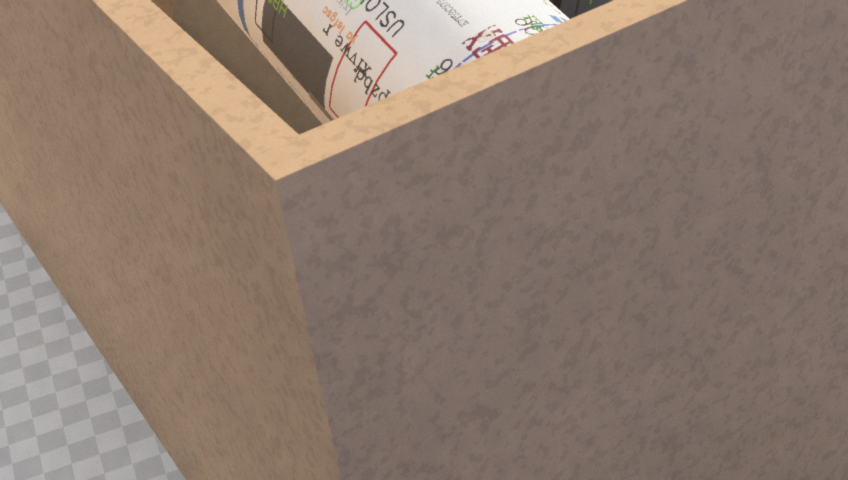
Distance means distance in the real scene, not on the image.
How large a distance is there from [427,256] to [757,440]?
0.375 ft

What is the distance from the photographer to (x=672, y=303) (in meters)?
0.242

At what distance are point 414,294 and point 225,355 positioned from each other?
0.208 feet

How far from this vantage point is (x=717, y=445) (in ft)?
0.901

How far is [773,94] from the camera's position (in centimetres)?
22.8

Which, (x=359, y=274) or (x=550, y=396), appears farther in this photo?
(x=550, y=396)

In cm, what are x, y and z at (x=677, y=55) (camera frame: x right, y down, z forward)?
(4.0, -2.9, 21.0)

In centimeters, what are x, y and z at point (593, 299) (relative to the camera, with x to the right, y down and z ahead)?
(2.9, 1.0, 22.9)

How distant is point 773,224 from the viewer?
247 millimetres

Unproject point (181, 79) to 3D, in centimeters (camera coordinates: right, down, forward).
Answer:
(-3.7, -2.5, 20.3)

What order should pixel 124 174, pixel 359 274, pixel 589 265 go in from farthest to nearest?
pixel 124 174
pixel 589 265
pixel 359 274

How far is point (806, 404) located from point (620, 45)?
11.9 cm

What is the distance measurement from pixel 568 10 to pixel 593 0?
0.013 metres

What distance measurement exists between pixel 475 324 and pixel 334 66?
0.258 ft

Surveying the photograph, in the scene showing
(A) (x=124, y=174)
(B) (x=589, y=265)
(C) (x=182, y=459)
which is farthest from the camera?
(C) (x=182, y=459)

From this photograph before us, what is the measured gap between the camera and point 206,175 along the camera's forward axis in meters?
0.210

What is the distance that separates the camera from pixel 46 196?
0.376m

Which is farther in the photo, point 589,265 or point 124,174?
point 124,174

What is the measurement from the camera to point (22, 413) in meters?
0.398

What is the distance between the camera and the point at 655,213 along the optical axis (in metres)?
0.227

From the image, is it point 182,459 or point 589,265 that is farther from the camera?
point 182,459

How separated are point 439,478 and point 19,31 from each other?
0.149 m

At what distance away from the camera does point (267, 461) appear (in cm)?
26.2
